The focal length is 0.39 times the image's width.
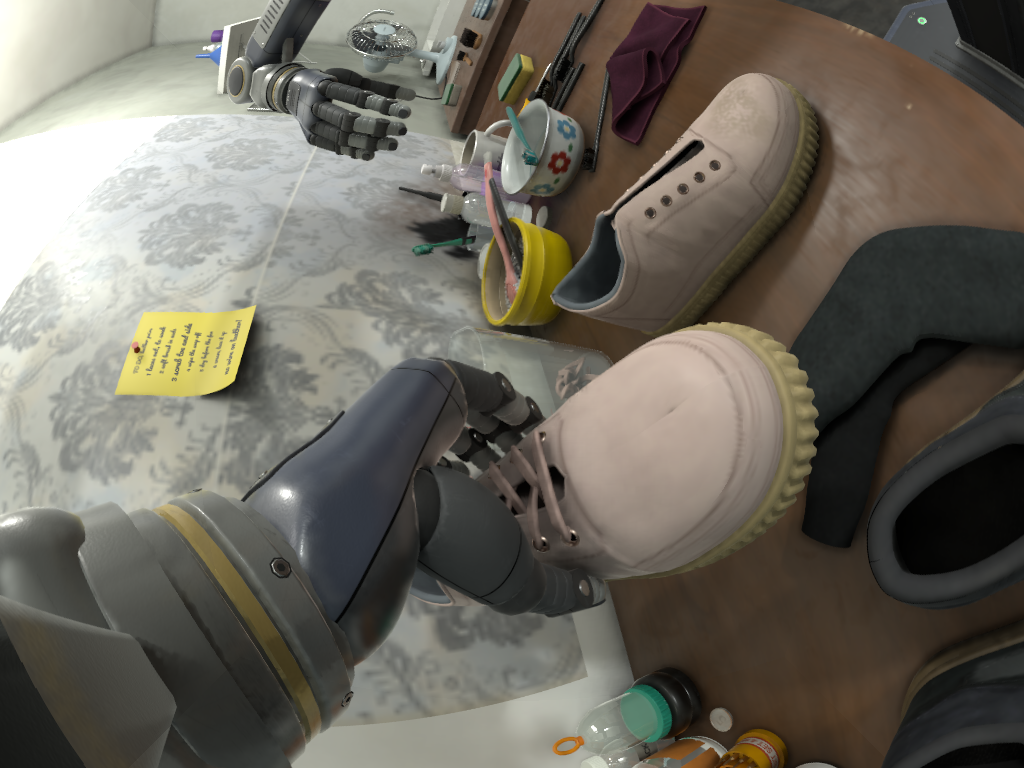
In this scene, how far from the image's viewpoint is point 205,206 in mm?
475

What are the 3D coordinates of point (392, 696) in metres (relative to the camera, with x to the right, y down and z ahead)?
(-0.095, 0.249, 0.245)

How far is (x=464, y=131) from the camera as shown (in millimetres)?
955

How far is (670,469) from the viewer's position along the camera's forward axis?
11.5 cm

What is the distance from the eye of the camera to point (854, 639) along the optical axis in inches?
5.74

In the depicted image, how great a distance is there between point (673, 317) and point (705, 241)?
7.3 cm

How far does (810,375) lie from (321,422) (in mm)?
404

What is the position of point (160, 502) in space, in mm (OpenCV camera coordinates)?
(-312, 105, 251)

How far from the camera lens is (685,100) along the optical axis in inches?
11.48

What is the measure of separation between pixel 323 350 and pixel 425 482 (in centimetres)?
37.8

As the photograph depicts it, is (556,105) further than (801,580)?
Yes

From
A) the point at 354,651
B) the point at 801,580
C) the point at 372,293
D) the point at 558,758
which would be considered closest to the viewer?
the point at 354,651

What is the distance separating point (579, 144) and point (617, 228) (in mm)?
277

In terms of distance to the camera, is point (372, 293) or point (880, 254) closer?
point (880, 254)

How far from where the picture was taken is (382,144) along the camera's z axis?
31.2cm

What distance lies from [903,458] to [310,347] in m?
0.523

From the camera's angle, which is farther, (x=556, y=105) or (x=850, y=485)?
(x=556, y=105)

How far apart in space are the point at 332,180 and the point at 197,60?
1.429 meters

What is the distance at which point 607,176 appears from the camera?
0.409 meters

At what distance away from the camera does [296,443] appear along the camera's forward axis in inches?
13.56

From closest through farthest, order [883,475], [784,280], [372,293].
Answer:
[883,475] < [784,280] < [372,293]

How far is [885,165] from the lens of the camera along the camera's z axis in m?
0.142

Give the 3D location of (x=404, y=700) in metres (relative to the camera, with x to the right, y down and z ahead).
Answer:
(-0.086, 0.254, 0.246)
